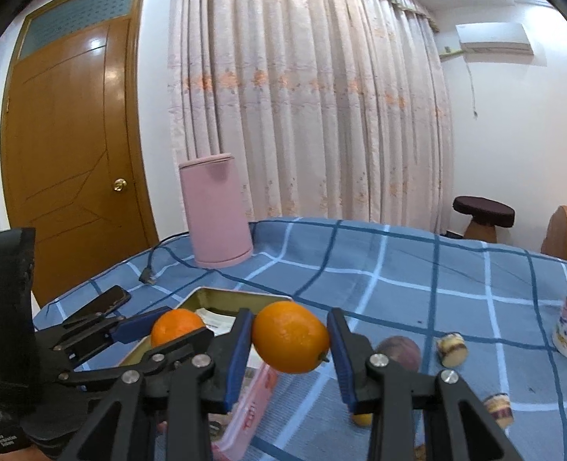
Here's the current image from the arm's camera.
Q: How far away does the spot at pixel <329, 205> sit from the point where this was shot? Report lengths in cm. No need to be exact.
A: The spot at pixel <329, 205> sits about 145 cm away.
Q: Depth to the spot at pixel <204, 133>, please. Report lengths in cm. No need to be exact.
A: Around 97 cm.
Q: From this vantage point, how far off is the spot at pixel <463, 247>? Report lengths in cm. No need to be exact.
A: The spot at pixel <463, 247> sits about 35 cm away.
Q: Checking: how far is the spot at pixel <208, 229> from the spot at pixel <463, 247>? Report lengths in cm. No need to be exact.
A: The distance is about 50 cm.
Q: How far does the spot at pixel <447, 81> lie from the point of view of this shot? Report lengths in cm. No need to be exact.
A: 173 cm.
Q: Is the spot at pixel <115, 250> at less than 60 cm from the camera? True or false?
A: False.
